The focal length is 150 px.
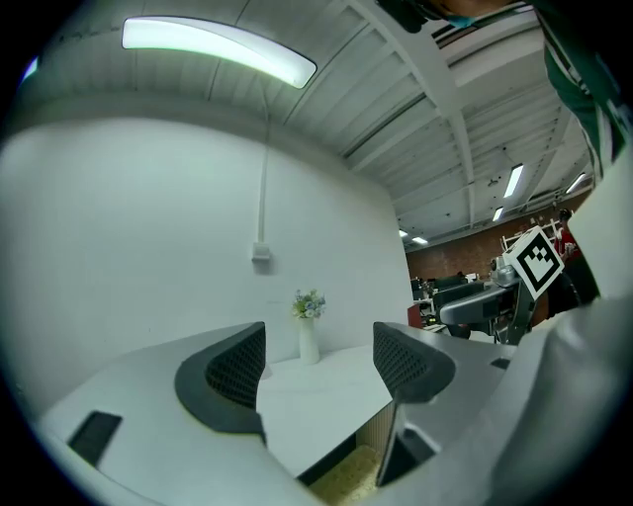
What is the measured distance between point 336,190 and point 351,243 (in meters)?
0.519

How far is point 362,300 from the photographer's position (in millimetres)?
1155

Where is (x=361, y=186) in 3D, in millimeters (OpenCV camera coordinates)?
(503, -770, 1646)

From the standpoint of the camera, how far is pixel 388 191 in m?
2.254

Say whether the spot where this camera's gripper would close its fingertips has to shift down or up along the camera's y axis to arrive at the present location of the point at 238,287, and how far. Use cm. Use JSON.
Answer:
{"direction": "down", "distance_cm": 11.9}

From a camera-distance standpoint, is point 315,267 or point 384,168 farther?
point 384,168

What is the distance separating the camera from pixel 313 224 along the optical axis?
3.401 feet

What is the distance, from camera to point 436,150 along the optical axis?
1441mm

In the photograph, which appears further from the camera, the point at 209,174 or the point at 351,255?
the point at 351,255

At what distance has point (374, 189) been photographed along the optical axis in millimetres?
1864

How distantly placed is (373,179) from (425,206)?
186.5 cm

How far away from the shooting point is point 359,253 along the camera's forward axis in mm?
1280

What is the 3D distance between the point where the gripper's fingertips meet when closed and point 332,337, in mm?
941

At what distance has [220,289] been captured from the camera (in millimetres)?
603

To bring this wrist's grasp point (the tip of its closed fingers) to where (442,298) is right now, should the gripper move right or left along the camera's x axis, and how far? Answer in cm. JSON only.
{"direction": "right", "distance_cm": 21.9}

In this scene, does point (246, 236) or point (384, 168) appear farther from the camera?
point (384, 168)

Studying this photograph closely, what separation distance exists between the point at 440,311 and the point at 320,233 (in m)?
0.948

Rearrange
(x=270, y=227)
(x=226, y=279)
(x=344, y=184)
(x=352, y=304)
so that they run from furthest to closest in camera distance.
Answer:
(x=344, y=184) → (x=352, y=304) → (x=270, y=227) → (x=226, y=279)

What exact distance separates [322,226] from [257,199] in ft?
1.616

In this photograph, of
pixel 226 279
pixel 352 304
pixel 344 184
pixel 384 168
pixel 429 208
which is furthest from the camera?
pixel 429 208

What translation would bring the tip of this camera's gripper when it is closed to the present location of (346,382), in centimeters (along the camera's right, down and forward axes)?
(9.4, 43.1, 32.8)

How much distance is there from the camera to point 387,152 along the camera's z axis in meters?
1.571

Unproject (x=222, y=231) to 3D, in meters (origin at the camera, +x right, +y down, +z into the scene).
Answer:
(-0.484, -0.098, 0.667)

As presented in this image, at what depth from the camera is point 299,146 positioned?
3.851 feet

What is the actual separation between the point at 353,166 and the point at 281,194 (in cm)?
107.4

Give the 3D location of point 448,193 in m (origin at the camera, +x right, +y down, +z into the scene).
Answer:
(2.631, -1.182, 2.353)

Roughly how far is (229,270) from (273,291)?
0.803 feet
